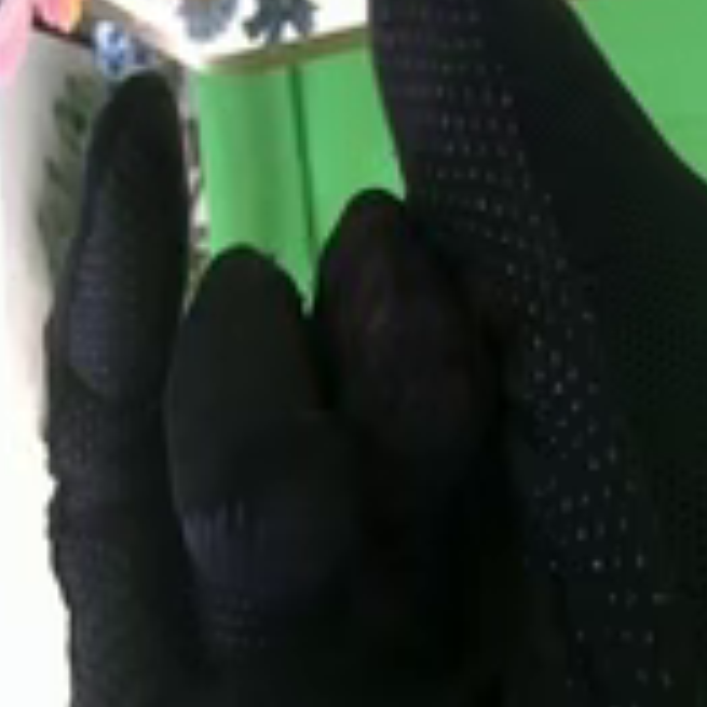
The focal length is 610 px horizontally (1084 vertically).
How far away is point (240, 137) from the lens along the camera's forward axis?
4.650 ft

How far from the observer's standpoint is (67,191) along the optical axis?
2.91 metres

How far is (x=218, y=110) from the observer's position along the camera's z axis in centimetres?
142.0

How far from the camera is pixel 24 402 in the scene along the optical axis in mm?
2861

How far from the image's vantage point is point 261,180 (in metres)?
1.42

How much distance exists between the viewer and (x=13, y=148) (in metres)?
2.75

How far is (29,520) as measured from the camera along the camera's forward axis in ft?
9.54

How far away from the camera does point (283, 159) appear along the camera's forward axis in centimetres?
141.0

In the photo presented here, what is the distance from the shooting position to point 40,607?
9.622ft
